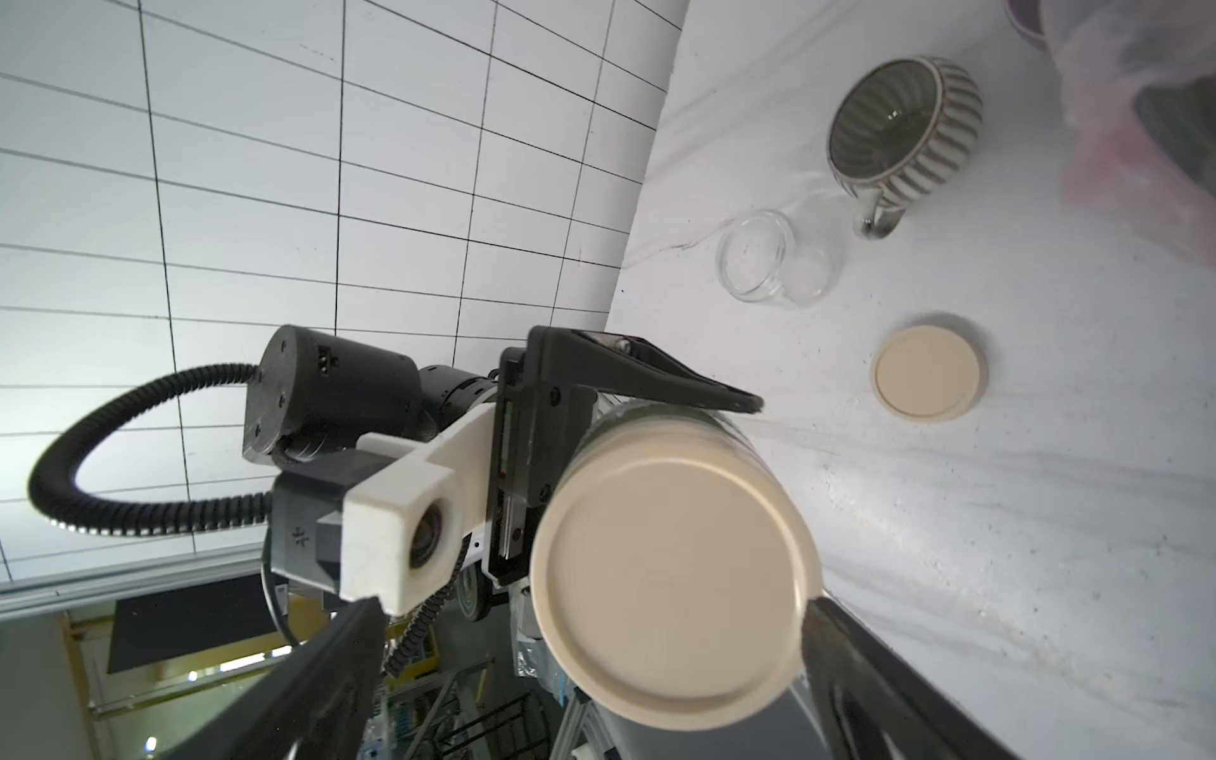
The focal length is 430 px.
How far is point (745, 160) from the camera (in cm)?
54.5
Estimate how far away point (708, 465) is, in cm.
11.2
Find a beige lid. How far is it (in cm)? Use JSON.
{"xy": [672, 587], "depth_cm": 11.7}
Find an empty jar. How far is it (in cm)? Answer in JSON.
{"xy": [764, 264], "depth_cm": 41.1}
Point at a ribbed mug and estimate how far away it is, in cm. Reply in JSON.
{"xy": [900, 131], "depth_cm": 37.7}
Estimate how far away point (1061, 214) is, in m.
0.313
